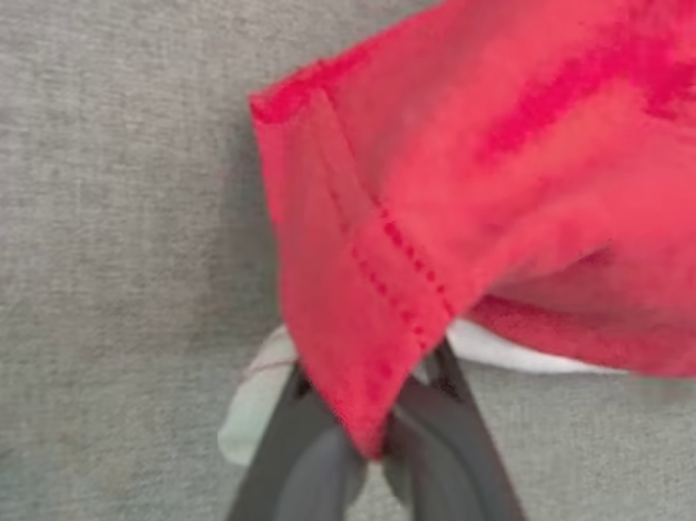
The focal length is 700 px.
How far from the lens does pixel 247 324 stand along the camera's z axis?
0.520ft

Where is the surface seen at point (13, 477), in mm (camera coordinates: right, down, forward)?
(-62, 40, 129)

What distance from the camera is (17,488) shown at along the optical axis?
12.9cm

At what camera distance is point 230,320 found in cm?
15.6

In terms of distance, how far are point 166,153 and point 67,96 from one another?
2.3 cm

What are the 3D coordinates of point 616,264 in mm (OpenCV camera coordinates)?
(50, 1, 130)

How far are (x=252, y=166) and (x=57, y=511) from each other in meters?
0.084

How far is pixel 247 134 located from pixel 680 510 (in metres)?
0.200

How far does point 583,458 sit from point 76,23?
0.607 ft

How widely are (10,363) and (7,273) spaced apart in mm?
17

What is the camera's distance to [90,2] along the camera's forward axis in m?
0.150

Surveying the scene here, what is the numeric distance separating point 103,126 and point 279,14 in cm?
5.6

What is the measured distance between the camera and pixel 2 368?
0.130m

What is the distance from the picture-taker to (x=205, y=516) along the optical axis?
0.148m

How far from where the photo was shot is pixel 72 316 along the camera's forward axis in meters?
0.138

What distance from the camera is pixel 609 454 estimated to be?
22.4 cm

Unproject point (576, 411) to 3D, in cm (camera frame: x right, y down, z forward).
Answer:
(7.1, 4.7, 21.7)

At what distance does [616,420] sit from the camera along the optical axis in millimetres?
227
